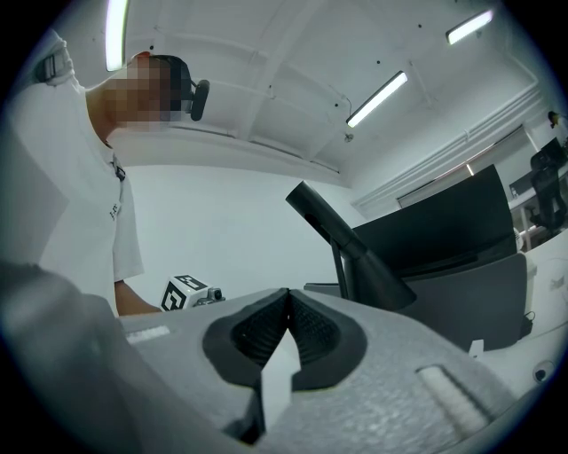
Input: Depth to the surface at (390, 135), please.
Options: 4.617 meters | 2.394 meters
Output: 2.394 meters
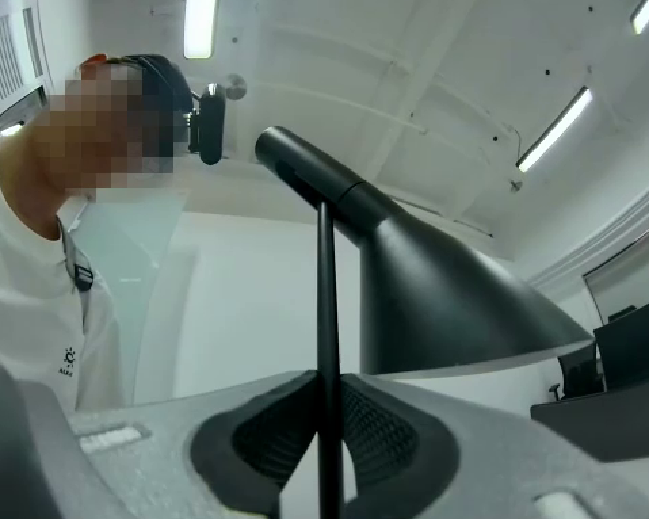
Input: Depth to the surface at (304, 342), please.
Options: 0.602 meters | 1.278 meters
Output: 1.278 meters
